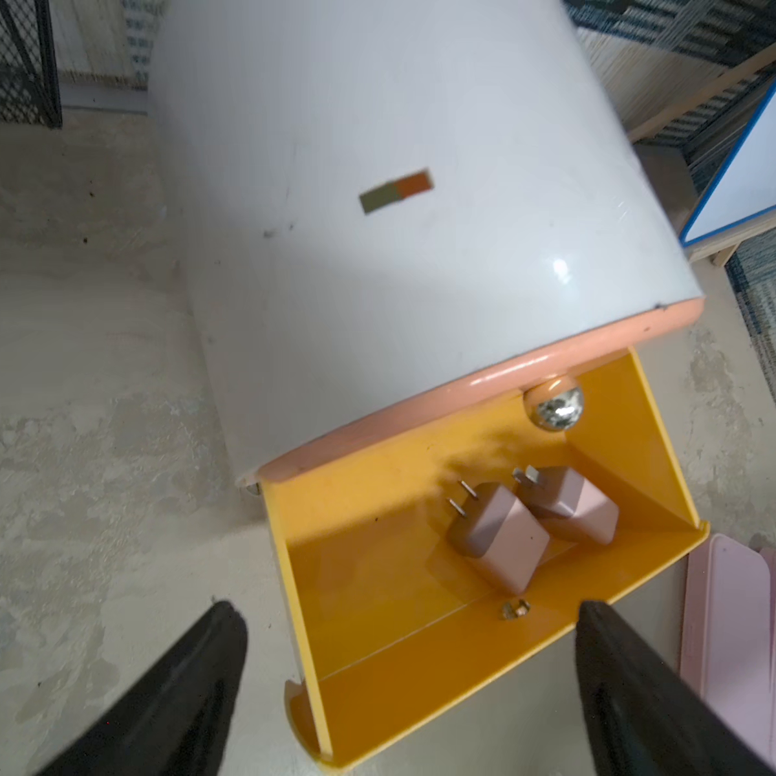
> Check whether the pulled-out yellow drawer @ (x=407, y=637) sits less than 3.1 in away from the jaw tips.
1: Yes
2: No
2
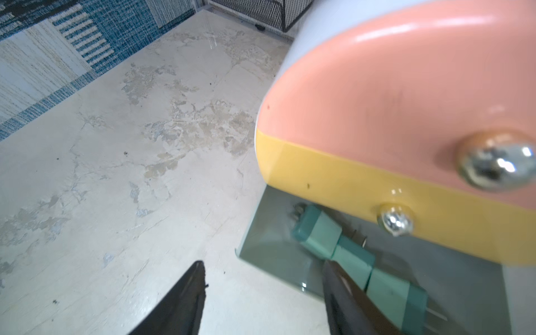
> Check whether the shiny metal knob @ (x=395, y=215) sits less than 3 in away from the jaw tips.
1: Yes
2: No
2
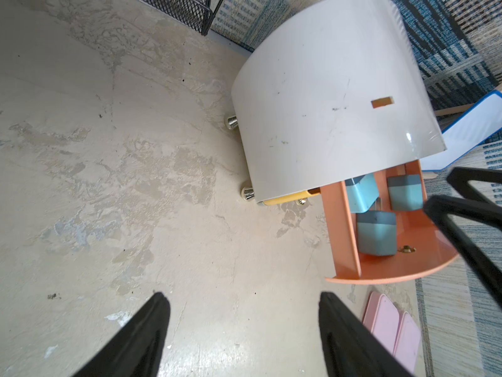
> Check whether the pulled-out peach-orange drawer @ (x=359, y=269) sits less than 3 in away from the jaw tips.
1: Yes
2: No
2
